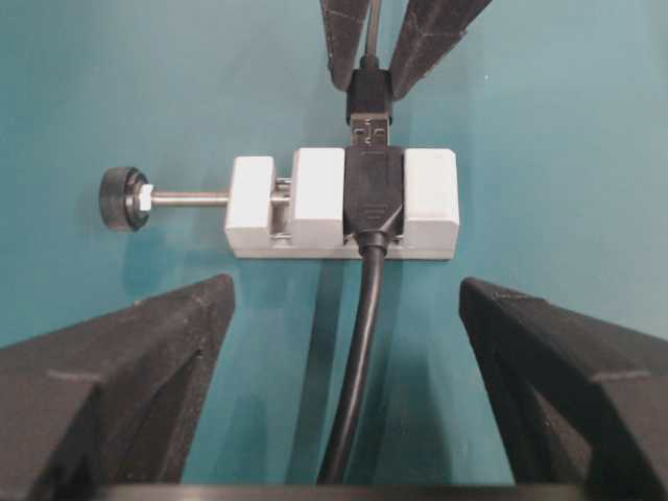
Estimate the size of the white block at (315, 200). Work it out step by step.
Actual size ≈ 2.6 cm
Edges: (315, 249), (317, 148)
Apparent size = sqrt((317 - 315)^2 + (249 - 148)^2) = 101 px
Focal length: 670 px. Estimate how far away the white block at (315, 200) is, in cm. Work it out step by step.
Distance = focal length * actual size / apparent size = 670 * 2.6 / 101 = 17.2 cm
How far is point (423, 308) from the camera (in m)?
0.183
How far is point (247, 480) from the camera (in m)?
0.162
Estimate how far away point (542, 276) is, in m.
0.186
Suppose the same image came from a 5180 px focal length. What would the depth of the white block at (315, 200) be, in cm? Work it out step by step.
Distance = focal length * actual size / apparent size = 5180 * 2.6 / 101 = 133.3 cm
